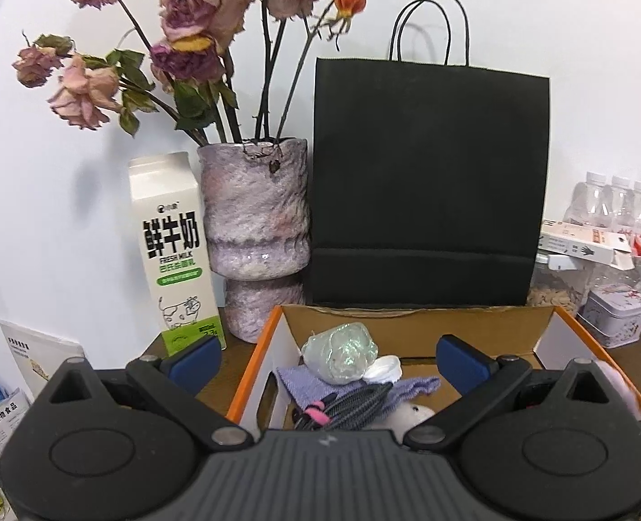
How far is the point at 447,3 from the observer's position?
1.084ft

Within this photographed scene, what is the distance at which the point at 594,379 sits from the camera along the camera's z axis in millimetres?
68

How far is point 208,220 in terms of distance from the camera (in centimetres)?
35.0

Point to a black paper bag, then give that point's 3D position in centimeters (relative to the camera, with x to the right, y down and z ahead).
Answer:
[426,188], at (10.6, -7.2, 32.2)

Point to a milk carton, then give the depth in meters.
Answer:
(173, 252), 0.326 meters

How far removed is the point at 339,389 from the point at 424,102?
0.284m

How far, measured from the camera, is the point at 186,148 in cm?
43.9

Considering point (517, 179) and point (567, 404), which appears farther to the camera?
point (517, 179)

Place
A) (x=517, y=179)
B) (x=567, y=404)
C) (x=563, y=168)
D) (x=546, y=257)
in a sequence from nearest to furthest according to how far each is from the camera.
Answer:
(x=567, y=404)
(x=517, y=179)
(x=546, y=257)
(x=563, y=168)

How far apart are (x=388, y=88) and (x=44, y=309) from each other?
831mm

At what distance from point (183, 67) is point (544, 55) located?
1.512 ft

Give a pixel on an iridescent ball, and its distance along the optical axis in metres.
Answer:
(340, 353), 0.298 metres

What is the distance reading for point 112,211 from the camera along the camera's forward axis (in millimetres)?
488

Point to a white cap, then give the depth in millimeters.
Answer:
(383, 369), 310 millimeters

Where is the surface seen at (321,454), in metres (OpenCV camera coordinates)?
(0.000, 0.036, 0.055)

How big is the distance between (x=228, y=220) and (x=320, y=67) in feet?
0.600

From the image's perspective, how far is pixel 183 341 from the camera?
0.358m

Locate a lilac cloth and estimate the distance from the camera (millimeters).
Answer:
(313, 385), 294 millimeters

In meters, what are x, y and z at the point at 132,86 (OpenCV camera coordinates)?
(-0.183, -0.167, 0.259)

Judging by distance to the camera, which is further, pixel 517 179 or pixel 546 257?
pixel 546 257

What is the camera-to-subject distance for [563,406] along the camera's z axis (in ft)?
0.189

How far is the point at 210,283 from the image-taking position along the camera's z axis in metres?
0.359
